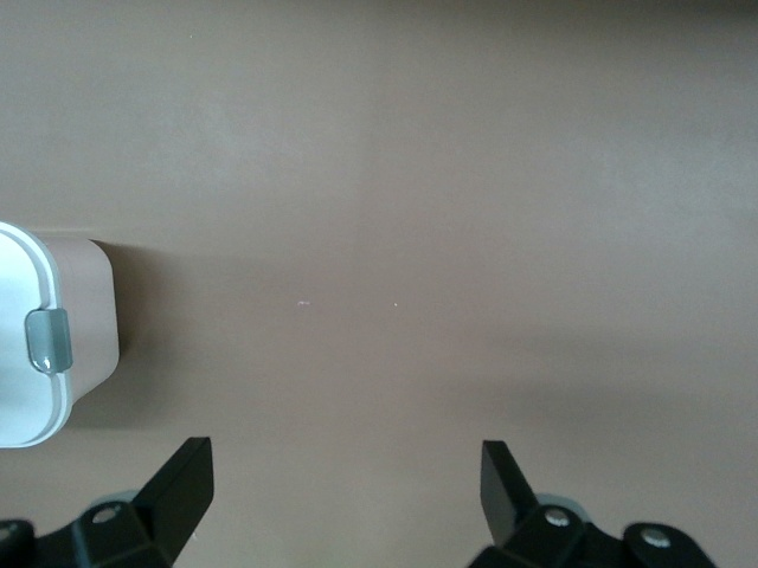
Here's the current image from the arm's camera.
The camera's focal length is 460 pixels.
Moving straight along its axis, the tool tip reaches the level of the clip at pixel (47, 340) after 11 inches.
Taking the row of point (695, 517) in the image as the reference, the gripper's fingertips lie above it.
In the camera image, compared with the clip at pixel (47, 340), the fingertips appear lower.
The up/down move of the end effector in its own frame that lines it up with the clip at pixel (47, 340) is 1 inch down.
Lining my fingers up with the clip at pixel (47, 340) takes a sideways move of 12 inches left.
